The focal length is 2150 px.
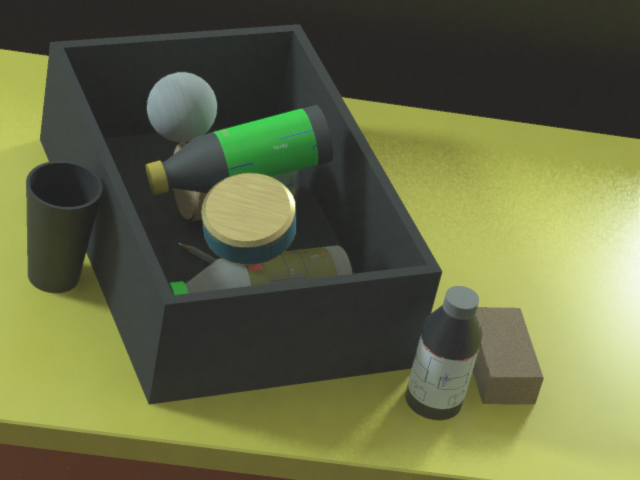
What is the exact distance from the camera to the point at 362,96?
245.3cm

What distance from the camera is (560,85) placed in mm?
2441

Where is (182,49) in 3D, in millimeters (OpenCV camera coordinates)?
(-136, -189, 2133)

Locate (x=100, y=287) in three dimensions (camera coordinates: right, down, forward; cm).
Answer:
(-20.4, 4.4, 200.6)

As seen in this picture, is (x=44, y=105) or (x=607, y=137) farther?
(x=607, y=137)

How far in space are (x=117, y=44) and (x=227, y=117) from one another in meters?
0.166

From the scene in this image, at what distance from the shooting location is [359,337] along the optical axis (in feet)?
6.362

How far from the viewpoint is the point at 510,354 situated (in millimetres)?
1979

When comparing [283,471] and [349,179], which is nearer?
[283,471]

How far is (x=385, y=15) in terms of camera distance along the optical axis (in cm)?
238.2

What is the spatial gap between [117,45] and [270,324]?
373 mm

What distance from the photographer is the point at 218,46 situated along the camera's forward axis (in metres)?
2.146

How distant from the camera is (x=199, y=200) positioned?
2.045 meters

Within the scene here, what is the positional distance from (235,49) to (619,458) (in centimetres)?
56.6

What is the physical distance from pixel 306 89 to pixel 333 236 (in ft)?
0.503

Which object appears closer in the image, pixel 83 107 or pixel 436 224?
pixel 83 107

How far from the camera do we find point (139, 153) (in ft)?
7.100
